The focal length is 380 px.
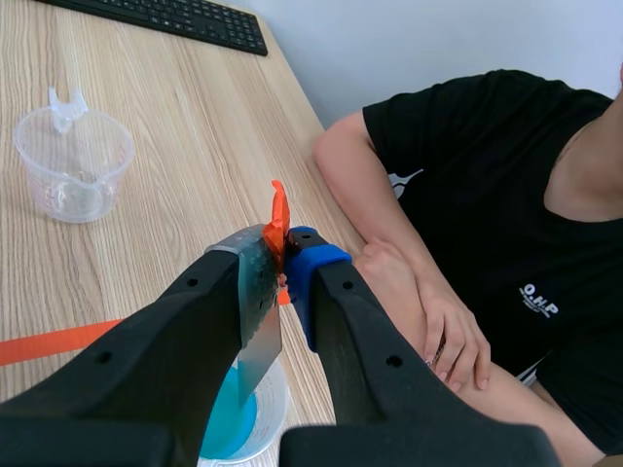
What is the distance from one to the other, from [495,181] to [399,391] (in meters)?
0.526

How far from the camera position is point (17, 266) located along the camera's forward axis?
1.115 feet

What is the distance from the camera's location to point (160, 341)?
6.9 centimetres

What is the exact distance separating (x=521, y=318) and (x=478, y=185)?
199 millimetres

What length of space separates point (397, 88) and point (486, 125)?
0.371 metres

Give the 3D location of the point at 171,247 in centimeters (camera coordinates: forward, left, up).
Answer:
(42.2, 16.2, -1.8)

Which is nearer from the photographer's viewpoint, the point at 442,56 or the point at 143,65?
the point at 143,65

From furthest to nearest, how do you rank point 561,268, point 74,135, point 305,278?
point 561,268
point 74,135
point 305,278

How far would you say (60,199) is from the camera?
0.344 meters

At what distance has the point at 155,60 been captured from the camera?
586 mm

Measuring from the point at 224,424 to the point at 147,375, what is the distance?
30.6cm

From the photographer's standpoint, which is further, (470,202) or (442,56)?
(442,56)

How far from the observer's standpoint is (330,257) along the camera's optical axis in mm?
103

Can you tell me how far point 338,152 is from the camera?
589 mm

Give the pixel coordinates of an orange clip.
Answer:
(276, 216)

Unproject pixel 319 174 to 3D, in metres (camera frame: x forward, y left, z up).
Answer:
(0.617, -0.003, 0.092)

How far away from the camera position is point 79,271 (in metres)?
0.362

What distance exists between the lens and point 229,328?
3.95 inches
